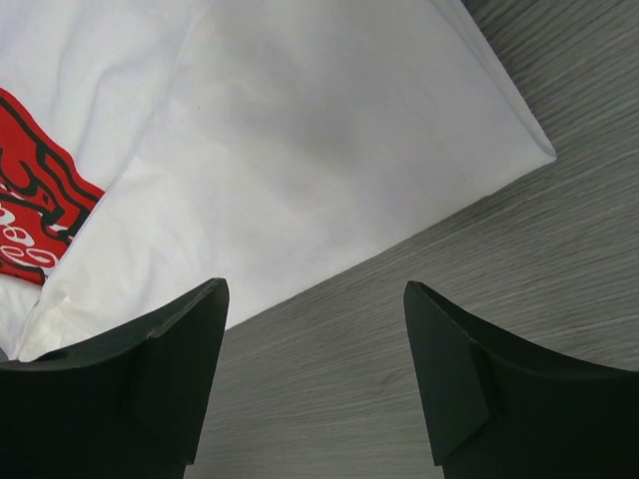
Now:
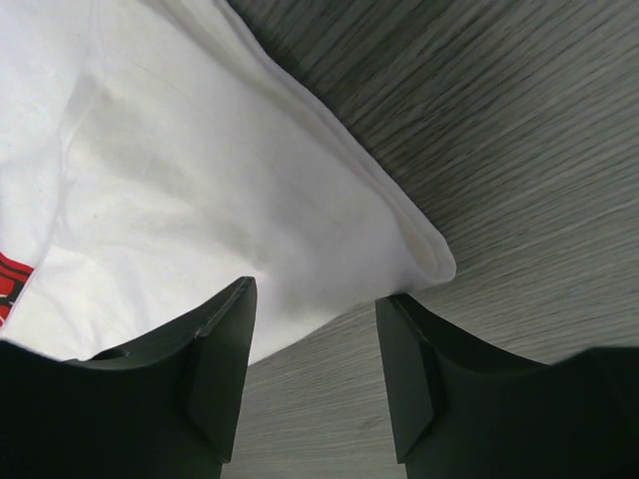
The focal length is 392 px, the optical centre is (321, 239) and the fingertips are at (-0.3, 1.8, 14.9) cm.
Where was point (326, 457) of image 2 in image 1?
[343, 420]
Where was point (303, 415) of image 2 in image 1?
[328, 371]
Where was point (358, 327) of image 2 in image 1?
[397, 272]
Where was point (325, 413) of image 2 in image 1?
[351, 368]
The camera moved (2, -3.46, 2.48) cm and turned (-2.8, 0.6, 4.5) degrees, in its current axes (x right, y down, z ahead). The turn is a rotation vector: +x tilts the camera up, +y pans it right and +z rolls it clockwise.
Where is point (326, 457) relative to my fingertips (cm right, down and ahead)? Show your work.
In image 1: (343, 420)
Lens distortion: small
With the camera's turn undone = (343, 420) rotated by (2.8, -0.6, -4.5) degrees = (352, 395)
Shift in y = 395 − 457 = -62 px
Pixels from centre = 395 − 239 = 156 px
Depth = (focal length × move down − pixels from centre × move ahead) ÷ shift = (392 × (-3.46) − 156 × 2.48) ÷ (-62) = (-1356.32 − 386.88) ÷ (-62) = -1743.2 ÷ (-62) = 28.1 cm
Right of the camera ≈ 0.4 cm
Down from the camera ≈ 15.8 cm
Offset = (right, down, depth) − fingertips = (0.4, 15.8, 28.1) − (-0.3, 1.8, 14.9) = (0.7, 14.0, 13.2) cm
Between the fingers? no
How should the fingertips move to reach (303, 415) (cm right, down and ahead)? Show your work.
In image 1: (328, 371)
Lens distortion: small
With the camera's turn undone = (328, 371) rotated by (2.8, -0.6, -4.5) degrees = (333, 349)
Shift in y = 349 − 415 = -66 px
Pixels from centre = 349 − 239 = 110 px
Depth = (focal length × move down − pixels from centre × move ahead) ÷ shift = (392 × (-3.46) − 110 × 2.48) ÷ (-66) = (-1356.32 − 272.8) ÷ (-66) = -1629.12 ÷ (-66) = 24.7 cm
Right of the camera = (x − centre x) × depth ÷ focal length = (303 − 321) × 24.7 ÷ 392 = -1.1 cm
Down from the camera = (y − centre y) × depth ÷ focal length = (415 − 239) × 24.7 ÷ 392 = 11.1 cm
Offset = (right, down, depth) − fingertips = (-1.1, 11.1, 24.7) − (-0.3, 1.8, 14.9) = (-0.8, 9.3, 9.8) cm
Between the fingers? no
